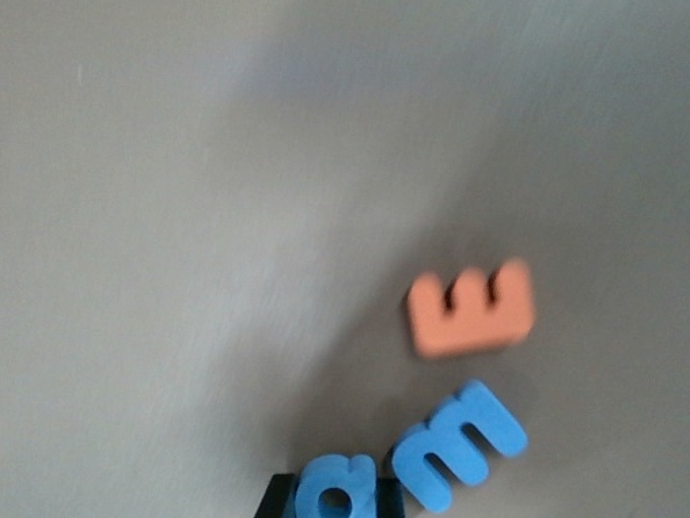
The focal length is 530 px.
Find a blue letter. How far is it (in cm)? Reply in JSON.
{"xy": [440, 438], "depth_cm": 14.9}
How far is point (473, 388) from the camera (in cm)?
14.7
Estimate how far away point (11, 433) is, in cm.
16.5
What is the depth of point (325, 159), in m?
0.143
